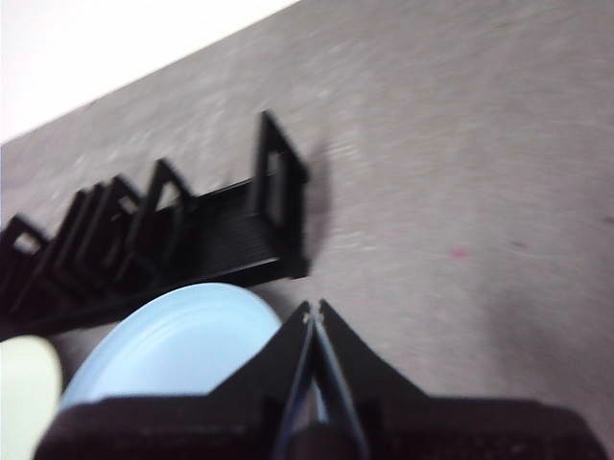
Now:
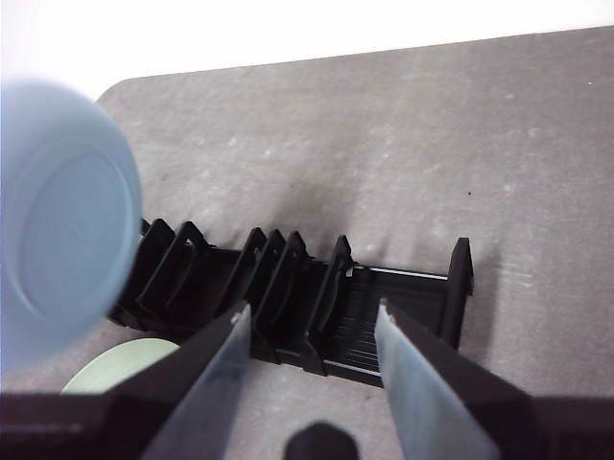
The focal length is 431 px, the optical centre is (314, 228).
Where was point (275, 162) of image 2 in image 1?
[121, 160]
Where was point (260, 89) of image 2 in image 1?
[101, 113]
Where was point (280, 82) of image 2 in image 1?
[119, 101]
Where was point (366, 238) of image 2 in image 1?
[212, 179]
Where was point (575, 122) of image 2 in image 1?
[366, 29]
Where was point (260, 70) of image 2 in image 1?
[100, 100]
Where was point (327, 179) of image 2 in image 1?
[170, 153]
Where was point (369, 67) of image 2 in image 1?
[196, 60]
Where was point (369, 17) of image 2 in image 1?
[181, 17]
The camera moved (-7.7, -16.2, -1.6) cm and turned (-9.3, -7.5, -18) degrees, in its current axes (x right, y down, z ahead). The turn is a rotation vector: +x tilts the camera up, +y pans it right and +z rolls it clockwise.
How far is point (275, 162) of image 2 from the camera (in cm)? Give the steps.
Same point in image 1: (121, 160)
Lens distortion: small
Corrected for the turn = (121, 160) rotated by (9.3, 7.5, 18) degrees = (218, 43)
Disparity in y = 43 - 162 = -119 px
Pixels from centre = 43 - 228 = -185 px
Depth = (focal length * move down - pixels from centre * move ahead) / disparity = (431 * (-16.2) - (-185) * (-1.6)) / (-119) = (-6982.2 - 296) / (-119) = -7278.2 / (-119) = 61.2 cm
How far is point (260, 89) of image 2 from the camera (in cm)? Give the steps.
Same point in image 1: (101, 113)
Lens distortion: small
Corrected for the turn = (101, 113) rotated by (9.3, 7.5, 18) degrees = (211, -11)
Disparity in y = -11 - 89 = -100 px
Pixels from centre = -11 - 228 = -239 px
Depth = (focal length * move down - pixels from centre * move ahead) / disparity = (431 * (-16.2) - (-239) * (-1.6)) / (-100) = (-6982.2 - 382.4) / (-100) = -7364.6 / (-100) = 73.6 cm
